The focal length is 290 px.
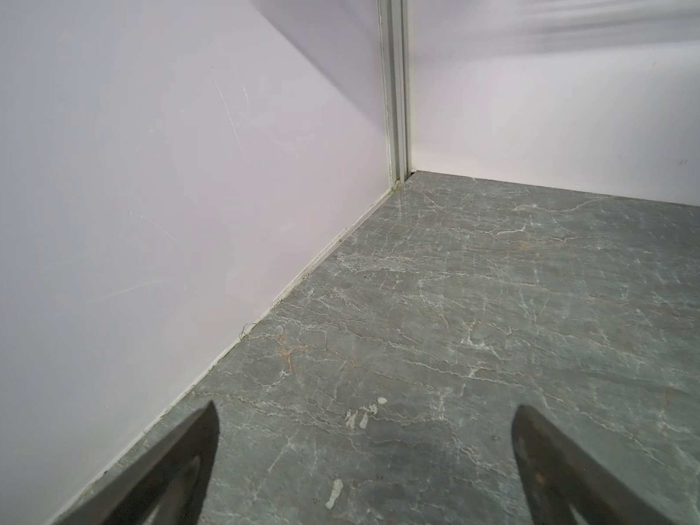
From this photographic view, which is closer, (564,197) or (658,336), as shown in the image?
(658,336)

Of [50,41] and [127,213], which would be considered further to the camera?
[127,213]

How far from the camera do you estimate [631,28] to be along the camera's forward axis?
0.34 metres

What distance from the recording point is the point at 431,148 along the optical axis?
0.56 meters

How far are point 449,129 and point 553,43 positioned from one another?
0.574 ft

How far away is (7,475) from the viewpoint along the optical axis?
0.733 ft

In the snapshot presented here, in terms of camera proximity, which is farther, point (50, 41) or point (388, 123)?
point (388, 123)

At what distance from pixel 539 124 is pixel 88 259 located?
1.853 feet

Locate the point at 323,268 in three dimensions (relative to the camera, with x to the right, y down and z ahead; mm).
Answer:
(-33, 7, 391)

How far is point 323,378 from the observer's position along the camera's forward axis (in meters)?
0.27

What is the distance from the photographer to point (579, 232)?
0.36 meters

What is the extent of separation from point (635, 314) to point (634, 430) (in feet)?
0.37

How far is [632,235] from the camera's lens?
1.131ft

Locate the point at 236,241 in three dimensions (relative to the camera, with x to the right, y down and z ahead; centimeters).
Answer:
(-12.9, -2.3, 34.1)

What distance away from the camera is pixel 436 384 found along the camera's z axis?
252 millimetres

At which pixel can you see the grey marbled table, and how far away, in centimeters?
(477, 318), 29.5 centimeters

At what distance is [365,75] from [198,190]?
0.32 metres

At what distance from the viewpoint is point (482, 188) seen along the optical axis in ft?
1.57
